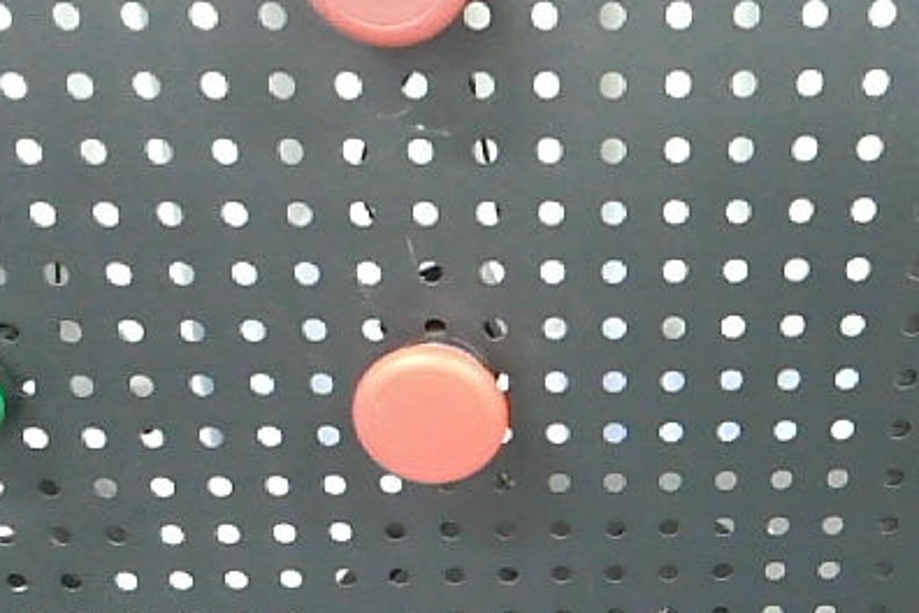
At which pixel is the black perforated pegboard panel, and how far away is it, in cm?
(845, 258), 29.4 cm
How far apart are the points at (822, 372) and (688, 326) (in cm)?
3.9
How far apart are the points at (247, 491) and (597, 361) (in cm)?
10.6
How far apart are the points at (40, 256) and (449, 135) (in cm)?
11.1
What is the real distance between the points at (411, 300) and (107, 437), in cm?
9.6
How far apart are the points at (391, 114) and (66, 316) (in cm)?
10.4
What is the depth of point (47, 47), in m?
0.270
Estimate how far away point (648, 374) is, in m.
0.308
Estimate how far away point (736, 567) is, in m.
0.336
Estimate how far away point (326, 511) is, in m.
0.325
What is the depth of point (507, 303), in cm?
29.9
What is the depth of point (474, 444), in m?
0.292
